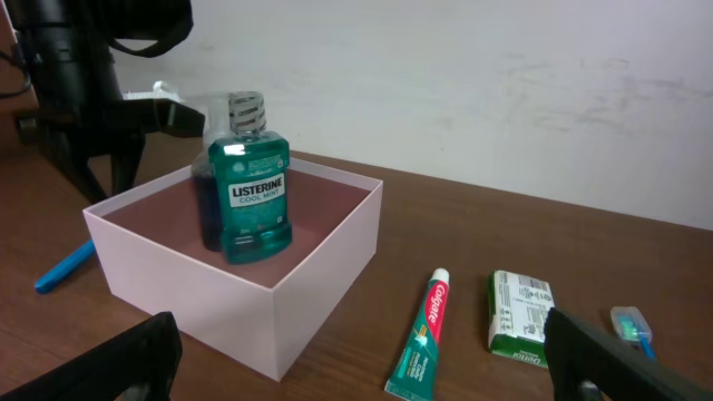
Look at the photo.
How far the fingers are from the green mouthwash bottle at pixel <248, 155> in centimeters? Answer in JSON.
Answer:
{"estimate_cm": 26.9}
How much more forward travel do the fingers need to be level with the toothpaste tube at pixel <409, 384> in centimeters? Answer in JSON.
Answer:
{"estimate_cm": 11.1}
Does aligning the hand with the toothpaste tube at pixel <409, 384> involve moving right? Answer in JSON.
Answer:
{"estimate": true}
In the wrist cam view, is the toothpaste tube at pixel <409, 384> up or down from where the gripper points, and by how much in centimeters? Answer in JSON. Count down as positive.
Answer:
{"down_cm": 16.1}
